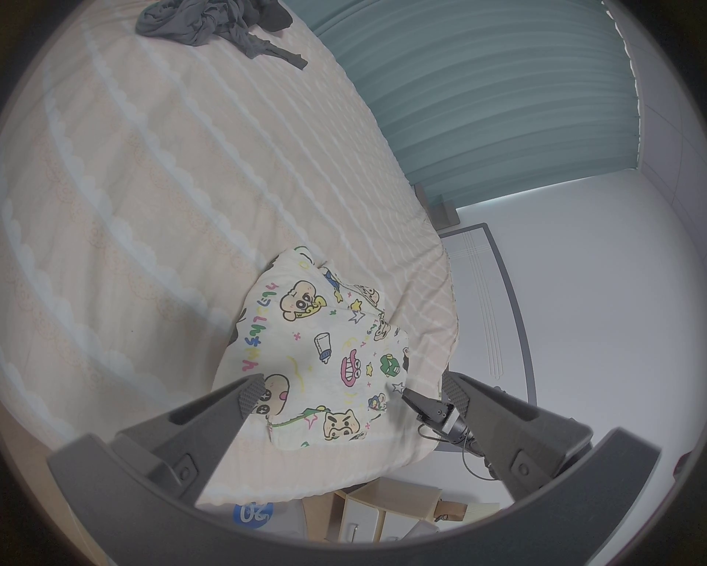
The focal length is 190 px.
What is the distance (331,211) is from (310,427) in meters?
0.329

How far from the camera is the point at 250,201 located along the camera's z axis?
195 millimetres

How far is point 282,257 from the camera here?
190 mm

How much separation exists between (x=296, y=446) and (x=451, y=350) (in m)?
0.748

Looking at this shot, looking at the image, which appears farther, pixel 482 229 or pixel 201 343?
pixel 482 229

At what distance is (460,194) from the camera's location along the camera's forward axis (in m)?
1.489

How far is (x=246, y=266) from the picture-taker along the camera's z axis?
18.2 cm

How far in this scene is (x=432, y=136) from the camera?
3.648ft

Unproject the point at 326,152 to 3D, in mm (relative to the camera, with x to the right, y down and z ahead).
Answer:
(-59, -284, 361)

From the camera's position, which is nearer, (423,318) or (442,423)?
(442,423)

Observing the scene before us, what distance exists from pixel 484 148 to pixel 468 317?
127.1cm

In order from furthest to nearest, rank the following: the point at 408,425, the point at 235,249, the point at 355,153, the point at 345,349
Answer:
the point at 355,153
the point at 408,425
the point at 345,349
the point at 235,249

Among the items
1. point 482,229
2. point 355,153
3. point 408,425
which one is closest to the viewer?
point 408,425

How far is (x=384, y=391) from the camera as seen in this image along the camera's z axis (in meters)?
0.283

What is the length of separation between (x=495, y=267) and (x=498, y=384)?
2.384 feet

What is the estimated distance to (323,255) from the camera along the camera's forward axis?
28.9 centimetres

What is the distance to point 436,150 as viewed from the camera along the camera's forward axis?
1199 millimetres

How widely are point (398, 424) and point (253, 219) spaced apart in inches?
19.66

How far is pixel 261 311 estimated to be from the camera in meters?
0.149

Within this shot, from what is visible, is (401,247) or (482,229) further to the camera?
(482,229)

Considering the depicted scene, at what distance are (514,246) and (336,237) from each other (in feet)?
4.481

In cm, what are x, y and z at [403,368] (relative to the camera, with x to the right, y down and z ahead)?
(9.4, 15.9, 33.3)

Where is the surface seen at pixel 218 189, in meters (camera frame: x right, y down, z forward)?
(-0.142, -0.099, 0.163)
